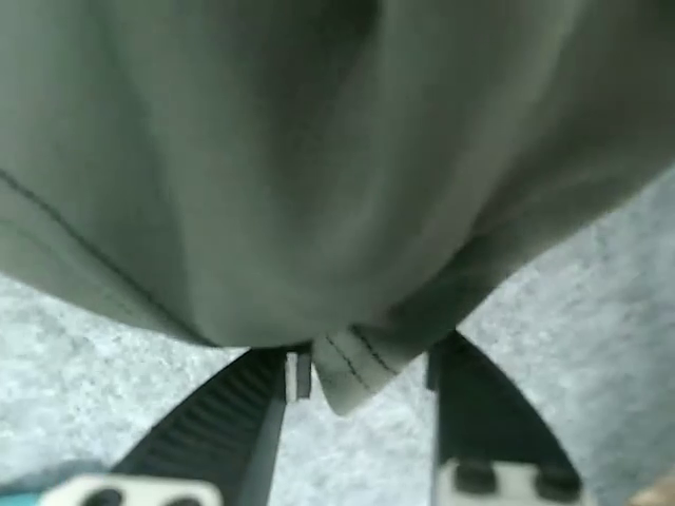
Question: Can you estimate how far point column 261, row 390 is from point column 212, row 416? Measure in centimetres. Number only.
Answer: 1.3

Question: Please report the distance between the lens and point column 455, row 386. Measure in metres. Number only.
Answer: 0.101

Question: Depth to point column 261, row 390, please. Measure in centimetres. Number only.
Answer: 10.6

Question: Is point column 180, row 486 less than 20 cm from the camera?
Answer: Yes

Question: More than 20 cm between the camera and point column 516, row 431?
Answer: No

